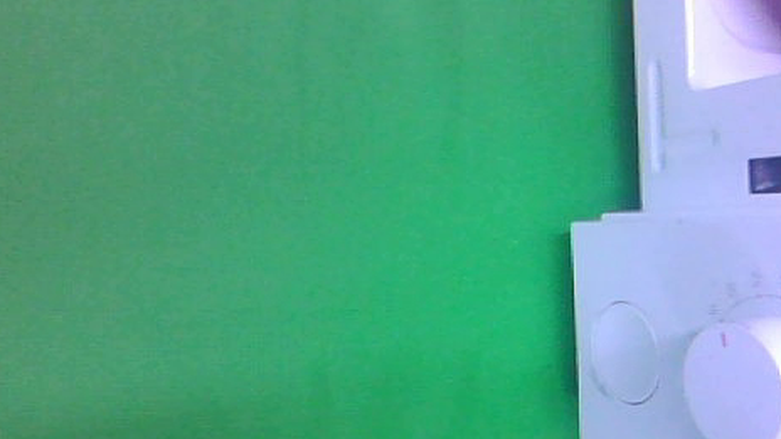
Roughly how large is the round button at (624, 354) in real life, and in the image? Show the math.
Real size ~ 3.2 cm
Edge pixels: (624, 303), (624, 402)
Size in pixels = 402 - 303 = 99 px
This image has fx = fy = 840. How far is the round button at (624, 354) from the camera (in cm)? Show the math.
Distance from the camera = focal length * real size / size in pixels = 840 * 3.2 / 99 = 27.2 cm
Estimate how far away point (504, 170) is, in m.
0.284
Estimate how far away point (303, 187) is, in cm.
24.8
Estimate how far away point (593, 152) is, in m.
0.303
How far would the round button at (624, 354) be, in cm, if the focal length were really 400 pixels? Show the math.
Distance from the camera = focal length * real size / size in pixels = 400 * 3.2 / 99 = 12.9 cm
